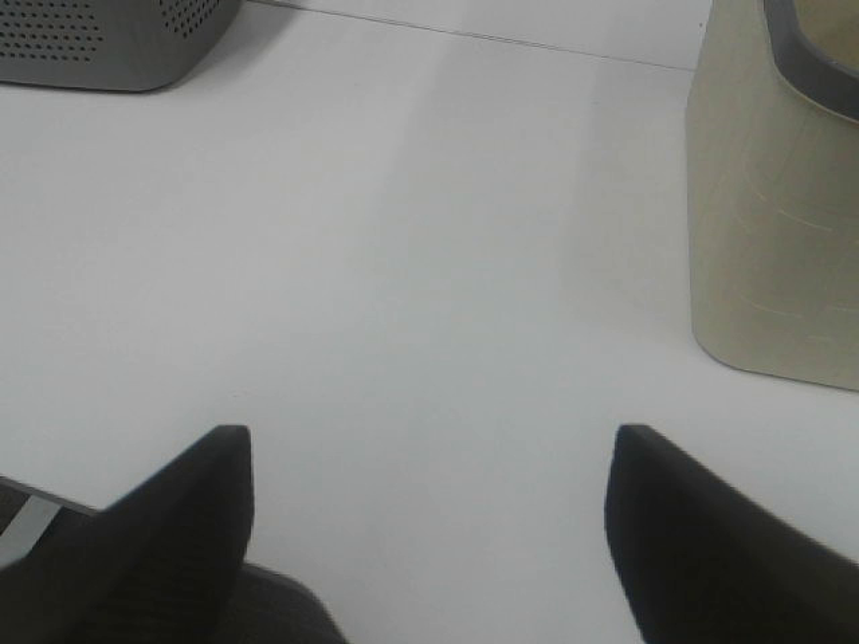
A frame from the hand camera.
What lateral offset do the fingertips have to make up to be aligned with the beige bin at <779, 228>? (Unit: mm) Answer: Right by 177 mm
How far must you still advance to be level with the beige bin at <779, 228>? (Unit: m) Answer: 0.219 m
